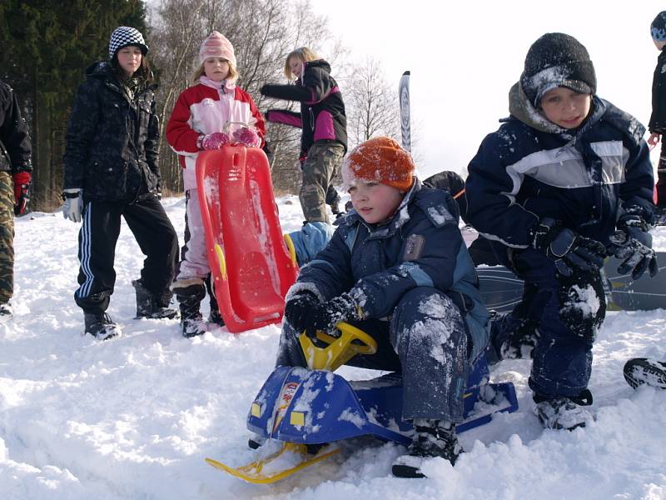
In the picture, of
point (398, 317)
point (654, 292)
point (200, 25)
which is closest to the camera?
point (398, 317)

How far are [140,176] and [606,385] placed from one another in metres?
2.96

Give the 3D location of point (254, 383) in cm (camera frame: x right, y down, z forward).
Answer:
(-37, 63, 293)

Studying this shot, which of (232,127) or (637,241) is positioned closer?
(637,241)

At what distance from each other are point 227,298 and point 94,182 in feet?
3.63

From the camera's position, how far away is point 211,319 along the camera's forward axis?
4.08m

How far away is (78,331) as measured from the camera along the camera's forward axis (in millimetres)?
4035

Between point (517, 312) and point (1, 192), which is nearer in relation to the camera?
point (517, 312)

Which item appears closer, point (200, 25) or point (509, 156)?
point (509, 156)

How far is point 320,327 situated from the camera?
2.04 metres

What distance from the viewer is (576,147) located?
2.29 meters

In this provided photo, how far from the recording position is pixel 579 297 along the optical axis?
2.24 m

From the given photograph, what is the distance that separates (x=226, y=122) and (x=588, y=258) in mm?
2653

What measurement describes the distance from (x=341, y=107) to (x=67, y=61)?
14.4 m

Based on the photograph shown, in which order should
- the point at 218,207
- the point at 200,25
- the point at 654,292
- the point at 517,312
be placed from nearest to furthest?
the point at 517,312, the point at 654,292, the point at 218,207, the point at 200,25

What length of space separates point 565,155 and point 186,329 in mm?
2440

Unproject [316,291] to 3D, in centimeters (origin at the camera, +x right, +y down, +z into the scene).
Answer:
(-6, 15, 226)

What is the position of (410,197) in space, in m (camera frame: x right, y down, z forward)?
(0.29, -0.19, 2.30)

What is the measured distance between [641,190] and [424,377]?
1172 millimetres

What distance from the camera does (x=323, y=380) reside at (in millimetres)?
1950

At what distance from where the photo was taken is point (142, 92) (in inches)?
161

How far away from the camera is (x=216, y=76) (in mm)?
4086

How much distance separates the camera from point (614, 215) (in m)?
2.35
